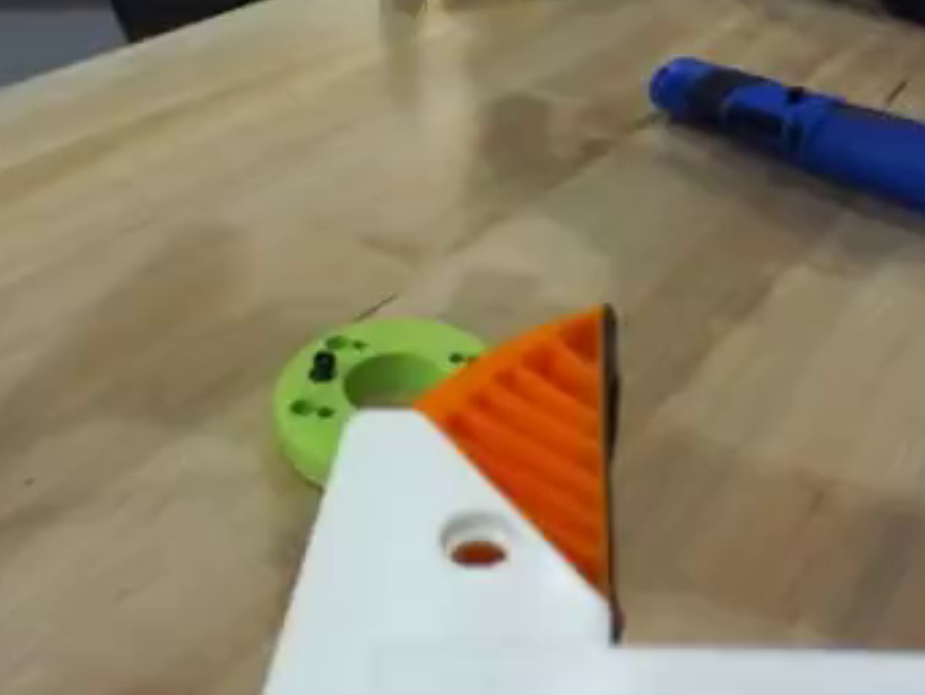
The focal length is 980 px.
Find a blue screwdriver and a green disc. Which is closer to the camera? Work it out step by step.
Blue screwdriver: pixel (874, 152), depth ≈ 53.8 cm
Green disc: pixel (377, 361), depth ≈ 39.9 cm
Depths: 39.9 < 53.8
Closer to the camera: green disc
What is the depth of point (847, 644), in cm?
33.3
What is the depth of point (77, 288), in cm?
44.9
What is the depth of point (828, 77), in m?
0.694
